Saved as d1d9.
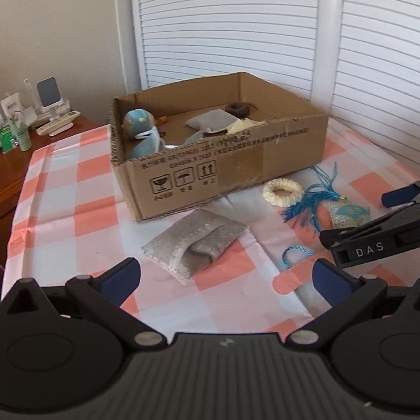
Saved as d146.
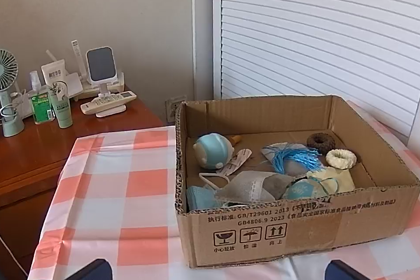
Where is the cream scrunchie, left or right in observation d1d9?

right

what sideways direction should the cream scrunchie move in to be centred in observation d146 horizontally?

left

